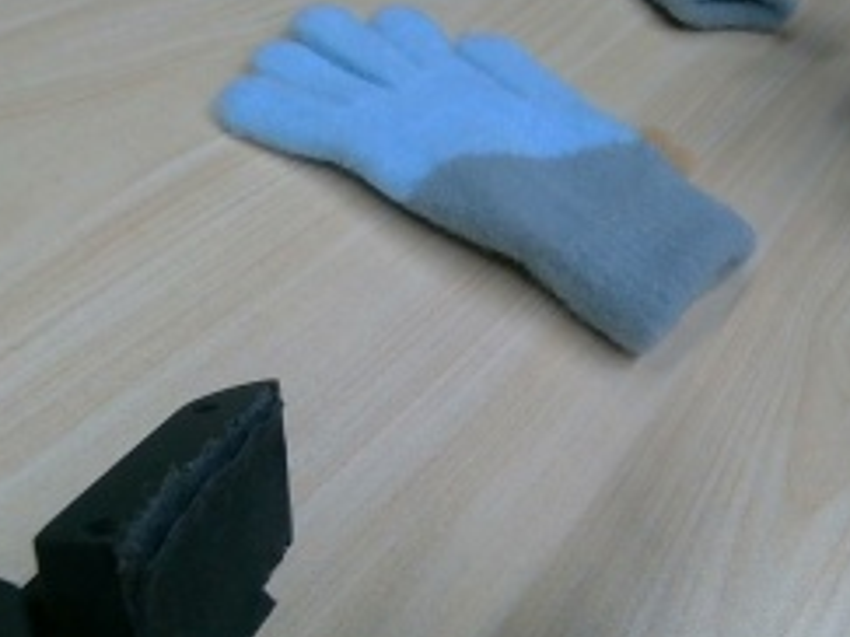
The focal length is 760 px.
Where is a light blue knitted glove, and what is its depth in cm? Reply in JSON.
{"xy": [442, 117], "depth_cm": 19.3}
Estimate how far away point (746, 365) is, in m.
0.18
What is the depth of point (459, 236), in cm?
17.7
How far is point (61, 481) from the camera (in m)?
0.13
